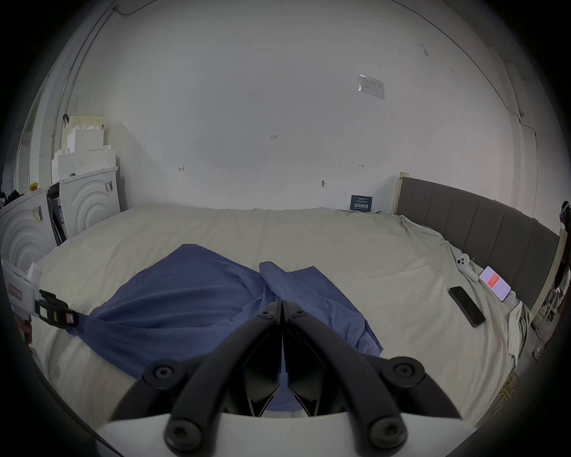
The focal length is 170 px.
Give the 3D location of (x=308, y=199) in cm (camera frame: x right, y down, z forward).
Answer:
(15.4, -19.8, 111.2)

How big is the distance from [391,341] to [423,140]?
153.6 centimetres

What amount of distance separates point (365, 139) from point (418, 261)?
893mm

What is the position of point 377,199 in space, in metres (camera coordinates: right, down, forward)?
(0.688, -0.224, 1.139)

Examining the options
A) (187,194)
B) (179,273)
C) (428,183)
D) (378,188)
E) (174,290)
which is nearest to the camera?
(174,290)

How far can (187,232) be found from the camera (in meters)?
0.613

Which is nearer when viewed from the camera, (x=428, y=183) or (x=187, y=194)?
(x=428, y=183)

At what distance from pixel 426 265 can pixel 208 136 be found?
131.0 centimetres

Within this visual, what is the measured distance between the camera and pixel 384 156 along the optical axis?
1024 millimetres

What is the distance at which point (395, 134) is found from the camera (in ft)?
3.164

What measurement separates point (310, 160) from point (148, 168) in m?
1.188

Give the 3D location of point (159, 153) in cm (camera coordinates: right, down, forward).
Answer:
(-90.1, -54.2, 90.8)

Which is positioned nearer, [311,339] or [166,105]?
[311,339]

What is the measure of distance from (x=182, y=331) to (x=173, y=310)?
5.8 cm

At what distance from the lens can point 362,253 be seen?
533 mm

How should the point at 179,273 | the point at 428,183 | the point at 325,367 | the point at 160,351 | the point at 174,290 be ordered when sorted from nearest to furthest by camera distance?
the point at 325,367 → the point at 160,351 → the point at 174,290 → the point at 179,273 → the point at 428,183

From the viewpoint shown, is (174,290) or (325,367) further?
(174,290)

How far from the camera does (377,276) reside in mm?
418

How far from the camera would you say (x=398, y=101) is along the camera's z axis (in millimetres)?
863

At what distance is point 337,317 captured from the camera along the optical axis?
0.918ft

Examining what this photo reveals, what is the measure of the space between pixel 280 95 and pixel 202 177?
735 millimetres

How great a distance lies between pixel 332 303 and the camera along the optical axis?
0.315m

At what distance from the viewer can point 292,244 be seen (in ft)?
1.920
